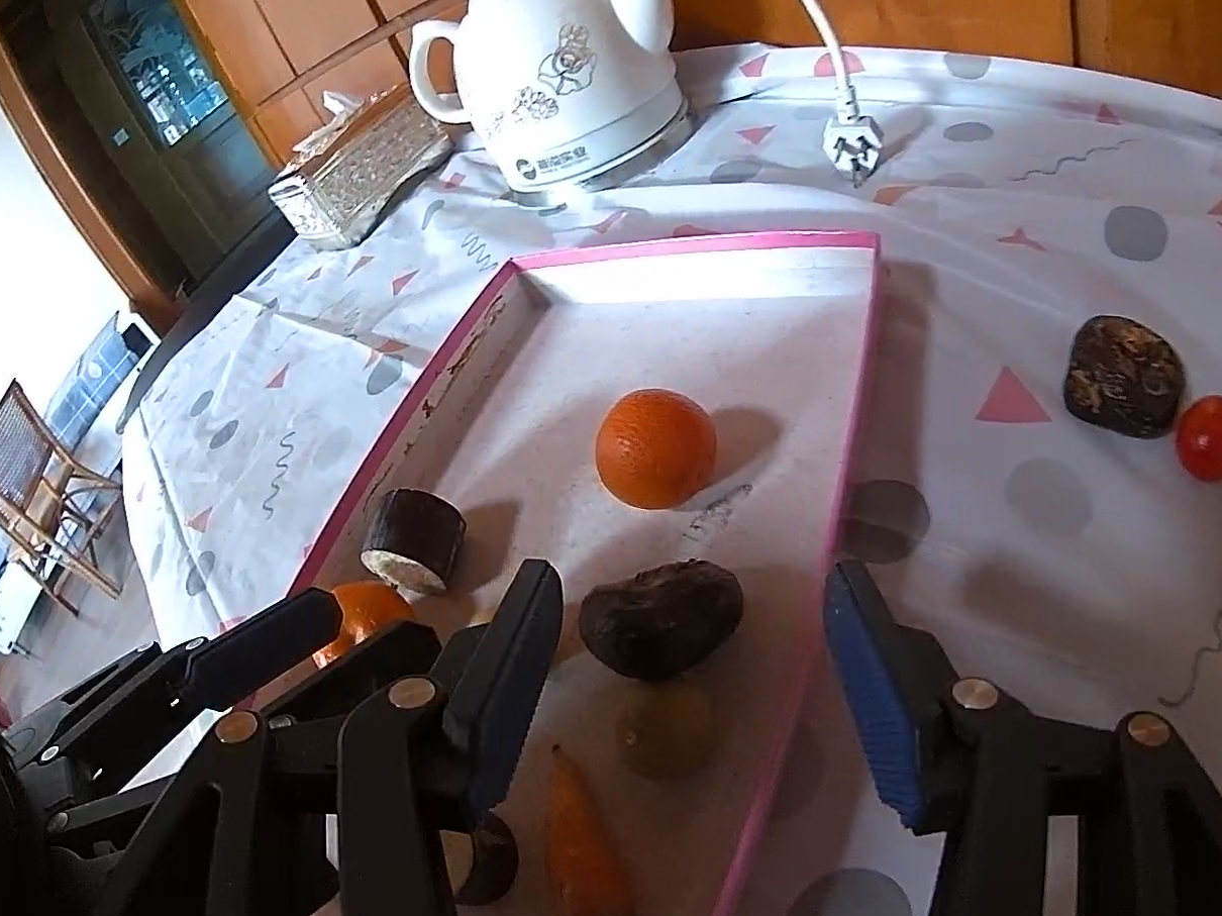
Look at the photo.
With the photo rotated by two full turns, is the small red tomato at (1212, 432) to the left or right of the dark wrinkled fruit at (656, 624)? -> Right
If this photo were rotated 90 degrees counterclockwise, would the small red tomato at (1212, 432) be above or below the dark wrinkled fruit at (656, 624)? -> Above
